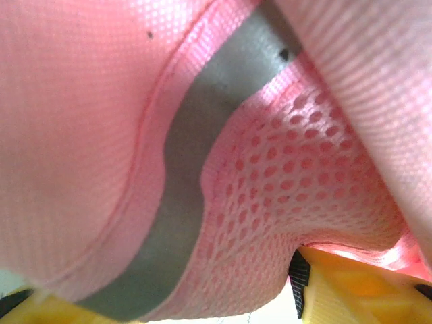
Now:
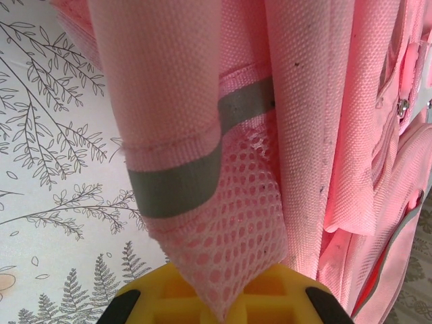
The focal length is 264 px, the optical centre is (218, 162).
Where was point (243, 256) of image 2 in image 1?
moved
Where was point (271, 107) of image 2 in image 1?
moved
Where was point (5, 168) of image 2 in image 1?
out of view
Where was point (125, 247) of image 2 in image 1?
out of view
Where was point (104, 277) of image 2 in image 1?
out of view
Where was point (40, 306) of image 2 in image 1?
out of view
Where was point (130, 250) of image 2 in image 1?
out of view
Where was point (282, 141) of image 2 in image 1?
moved
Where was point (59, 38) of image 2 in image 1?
out of view
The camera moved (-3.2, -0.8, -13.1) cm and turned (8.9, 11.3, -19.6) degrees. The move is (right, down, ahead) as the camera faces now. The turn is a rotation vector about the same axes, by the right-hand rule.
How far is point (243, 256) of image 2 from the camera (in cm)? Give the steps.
Match in image 1: it moved, so can't triangulate
Estimated depth ≈ 6.3 cm
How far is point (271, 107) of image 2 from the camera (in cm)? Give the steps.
Match in image 1: it moved, so can't triangulate
Estimated depth ≈ 7.7 cm
